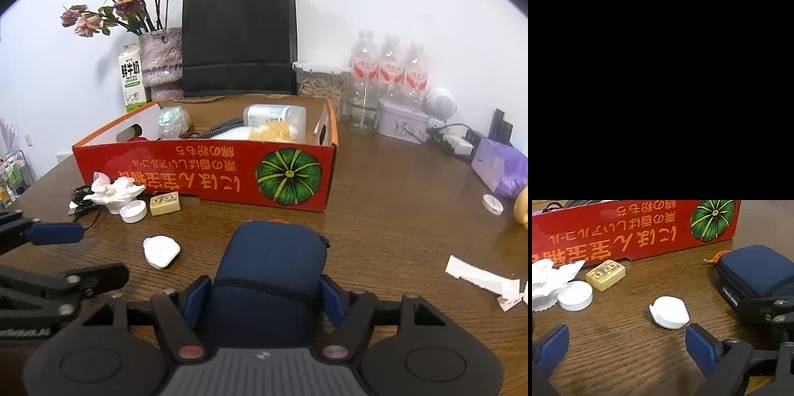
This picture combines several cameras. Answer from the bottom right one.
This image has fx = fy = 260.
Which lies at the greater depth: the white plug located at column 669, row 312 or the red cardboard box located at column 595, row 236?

That would be the red cardboard box.

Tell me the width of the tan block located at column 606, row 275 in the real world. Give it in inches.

Probably around 1.0 in.

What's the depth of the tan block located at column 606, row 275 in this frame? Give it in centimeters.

Around 23.8 cm.

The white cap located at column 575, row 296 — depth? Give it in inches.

It's roughly 8.6 in from the lens.

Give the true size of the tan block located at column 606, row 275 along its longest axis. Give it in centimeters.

I'd put the tan block located at column 606, row 275 at 3.6 cm.

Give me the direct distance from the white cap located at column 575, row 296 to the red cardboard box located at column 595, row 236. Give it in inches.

Straight line: 2.3 in.

